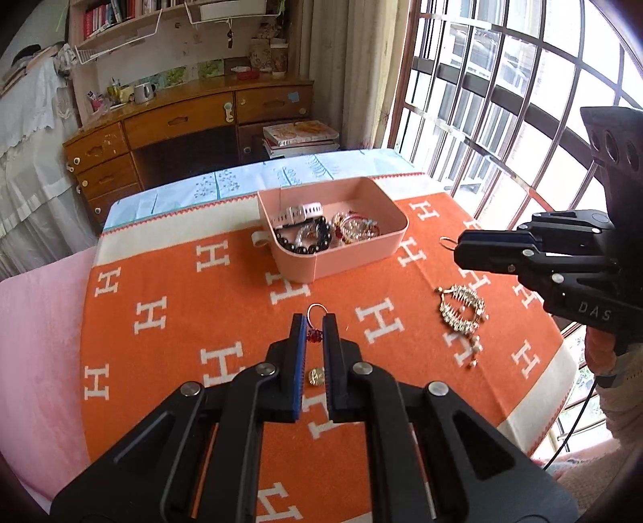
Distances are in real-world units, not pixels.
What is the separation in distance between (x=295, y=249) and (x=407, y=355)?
0.18 m

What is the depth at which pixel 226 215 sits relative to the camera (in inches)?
14.17

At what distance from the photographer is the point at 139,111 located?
0.68m

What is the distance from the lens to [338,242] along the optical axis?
32.3cm

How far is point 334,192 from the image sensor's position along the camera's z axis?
37.4 centimetres

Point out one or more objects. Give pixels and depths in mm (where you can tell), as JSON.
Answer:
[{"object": "orange blanket", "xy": [168, 281], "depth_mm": 274}, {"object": "pink tray", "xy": [361, 257], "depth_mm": 295}, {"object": "red-stone ring", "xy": [314, 325]}]

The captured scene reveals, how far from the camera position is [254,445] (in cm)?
5.0

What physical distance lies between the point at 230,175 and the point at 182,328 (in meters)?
0.31

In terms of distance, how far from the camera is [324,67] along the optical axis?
0.83 m

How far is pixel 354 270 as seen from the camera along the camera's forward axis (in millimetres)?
306

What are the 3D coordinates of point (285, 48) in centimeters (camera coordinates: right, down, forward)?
(-14.1, -98.0, 88.6)

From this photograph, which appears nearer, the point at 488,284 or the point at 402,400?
the point at 402,400

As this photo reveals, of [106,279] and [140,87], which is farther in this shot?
[140,87]

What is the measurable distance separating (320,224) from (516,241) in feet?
0.81

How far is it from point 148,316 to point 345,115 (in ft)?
2.84

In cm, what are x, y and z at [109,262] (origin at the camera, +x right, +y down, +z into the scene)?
(-31.7, 1.5, 28.2)

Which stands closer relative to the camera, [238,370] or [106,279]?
[238,370]

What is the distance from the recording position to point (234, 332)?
24.1 centimetres
